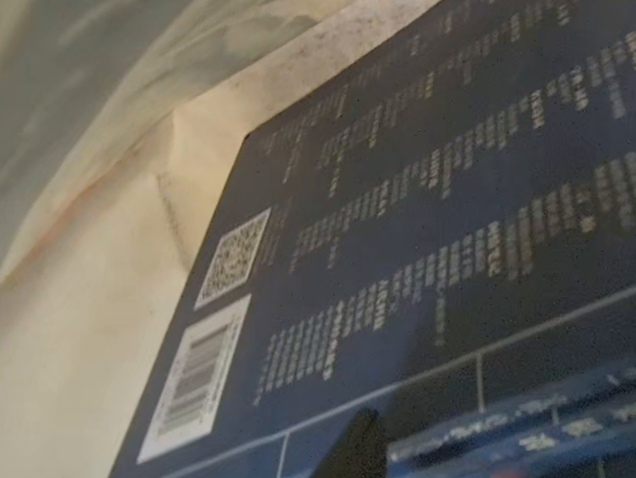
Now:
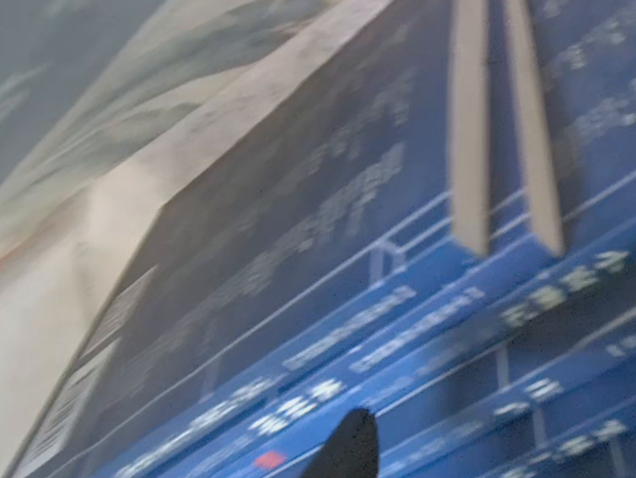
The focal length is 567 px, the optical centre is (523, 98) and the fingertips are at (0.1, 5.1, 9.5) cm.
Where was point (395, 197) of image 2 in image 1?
out of view
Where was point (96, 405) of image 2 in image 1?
[253, 378]
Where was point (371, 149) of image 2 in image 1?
out of view
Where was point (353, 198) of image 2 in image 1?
out of view
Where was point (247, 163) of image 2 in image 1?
[386, 99]
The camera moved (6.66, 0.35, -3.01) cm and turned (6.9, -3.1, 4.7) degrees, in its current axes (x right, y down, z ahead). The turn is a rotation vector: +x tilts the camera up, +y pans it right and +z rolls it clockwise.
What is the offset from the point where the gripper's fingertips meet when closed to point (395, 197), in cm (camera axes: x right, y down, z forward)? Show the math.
Match in image 1: out of view, so can't triangulate
Estimated depth: about 11.0 cm
Right of the camera = (x - centre x) * depth / focal length = (395 - 523) * 11.0 / 567 = -2.5 cm
Down from the camera = (y - centre y) * depth / focal length = (197 - 98) * 11.0 / 567 = 1.9 cm
Offset = (right, down, depth) - fingertips = (-2.5, 1.9, 11.0) - (0.1, 5.1, 9.5) = (-2.6, -3.2, 1.5) cm
Between the fingers? no
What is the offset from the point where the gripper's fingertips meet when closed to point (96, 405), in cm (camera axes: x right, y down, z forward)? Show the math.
Match in image 1: (253, 378)
Lens distortion: small
Without the rotation = (253, 378) rotated by (-6.9, 3.1, -4.7) degrees = (299, 482)
Parallax in x = 299 - 96 = 203 px
Pixels from centre = 299 - 523 = -224 px
Depth = (focal length * move right - pixels from centre * move ahead) / parallax = (567 * 6.66 - (-224) * (-3.01)) / 203 = (3776.22 - 674.24) / 203 = 3101.98 / 203 = 15.3 cm
Right of the camera: about -11.5 cm
Down from the camera: about 7.7 cm
Offset = (right, down, depth) - fingertips = (-11.5, 7.7, 15.3) - (0.1, 5.1, 9.5) = (-11.6, 2.6, 5.8) cm
Between the fingers? no
